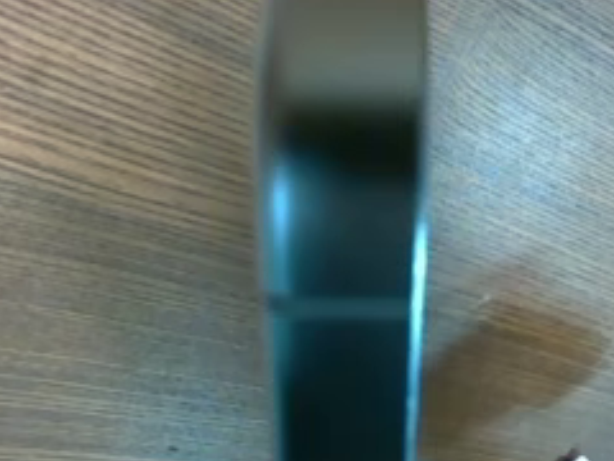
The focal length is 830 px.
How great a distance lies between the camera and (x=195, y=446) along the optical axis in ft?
0.938

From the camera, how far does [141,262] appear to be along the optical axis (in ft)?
0.806

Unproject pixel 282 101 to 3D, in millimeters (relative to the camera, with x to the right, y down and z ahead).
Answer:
(-1, -7, 46)

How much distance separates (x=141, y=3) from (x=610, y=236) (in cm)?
20.7

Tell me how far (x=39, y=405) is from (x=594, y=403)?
0.248 metres

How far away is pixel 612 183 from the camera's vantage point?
1.027 ft

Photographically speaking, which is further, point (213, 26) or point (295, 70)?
point (213, 26)

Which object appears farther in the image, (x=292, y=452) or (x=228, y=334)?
(x=228, y=334)

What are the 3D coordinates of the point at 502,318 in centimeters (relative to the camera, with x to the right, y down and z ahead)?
(7.7, 3.5, 32.2)

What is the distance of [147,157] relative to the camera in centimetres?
23.2

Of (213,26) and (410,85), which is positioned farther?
(213,26)

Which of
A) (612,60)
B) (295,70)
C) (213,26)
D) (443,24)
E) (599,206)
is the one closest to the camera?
(295,70)

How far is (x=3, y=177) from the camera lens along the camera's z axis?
0.218m

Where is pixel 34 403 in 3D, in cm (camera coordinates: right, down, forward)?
(-8.1, 5.2, 25.1)

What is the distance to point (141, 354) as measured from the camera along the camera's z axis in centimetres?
26.0

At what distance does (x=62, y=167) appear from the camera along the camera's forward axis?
224 millimetres

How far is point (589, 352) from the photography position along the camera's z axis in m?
0.355

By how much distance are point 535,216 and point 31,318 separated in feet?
0.582

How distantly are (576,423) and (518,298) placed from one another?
0.095 m

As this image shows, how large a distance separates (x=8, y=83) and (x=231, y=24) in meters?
0.058

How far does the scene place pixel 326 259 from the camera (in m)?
0.048

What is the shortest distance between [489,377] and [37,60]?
0.702 ft

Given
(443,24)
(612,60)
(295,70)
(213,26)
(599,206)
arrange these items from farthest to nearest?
(599,206) → (612,60) → (443,24) → (213,26) → (295,70)
